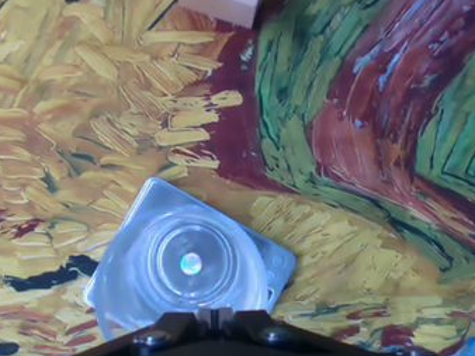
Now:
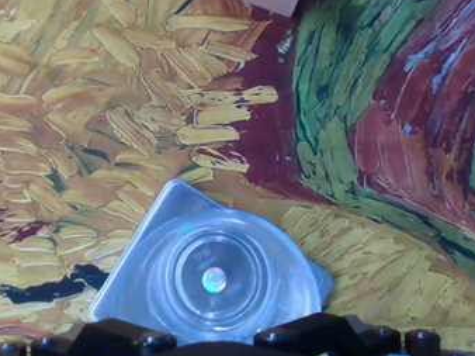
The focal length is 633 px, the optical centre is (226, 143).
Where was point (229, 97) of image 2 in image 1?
[199, 102]
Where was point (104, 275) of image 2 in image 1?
[95, 263]
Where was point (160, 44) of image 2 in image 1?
[136, 57]
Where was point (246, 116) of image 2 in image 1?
[215, 118]
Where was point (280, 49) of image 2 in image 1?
[243, 57]
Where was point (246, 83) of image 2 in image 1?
[214, 89]
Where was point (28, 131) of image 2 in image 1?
[23, 140]
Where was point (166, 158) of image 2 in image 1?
[145, 158]
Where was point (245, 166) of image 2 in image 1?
[216, 163]
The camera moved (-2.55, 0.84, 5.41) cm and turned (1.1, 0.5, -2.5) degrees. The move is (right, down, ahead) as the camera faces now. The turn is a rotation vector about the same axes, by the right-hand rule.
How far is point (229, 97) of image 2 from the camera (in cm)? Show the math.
Match in image 1: (199, 102)
Lens distortion: small
Without the rotation = (199, 102) rotated by (-1.1, -0.5, 2.5) degrees = (195, 113)
Disparity in x = 195 - 229 = -34 px
Pixels from centre = 195 - 226 = -31 px
Depth = (focal length * move right - pixels from centre * move ahead) / disparity = (633 * (-2.55) - (-31) * 5.41) / (-34) = (-1614.15 - (-167.71)) / (-34) = -1446.44 / (-34) = 42.5 cm
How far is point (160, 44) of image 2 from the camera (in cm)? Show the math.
Match in image 1: (136, 57)
Lens distortion: small
Without the rotation = (136, 57) rotated by (-1.1, -0.5, 2.5) degrees = (134, 65)
Disparity in x = 134 - 160 = -26 px
Pixels from centre = 134 - 226 = -92 px
Depth = (focal length * move right - pixels from centre * move ahead) / disparity = (633 * (-2.55) - (-92) * 5.41) / (-26) = (-1614.15 - (-497.72)) / (-26) = -1116.43 / (-26) = 42.9 cm
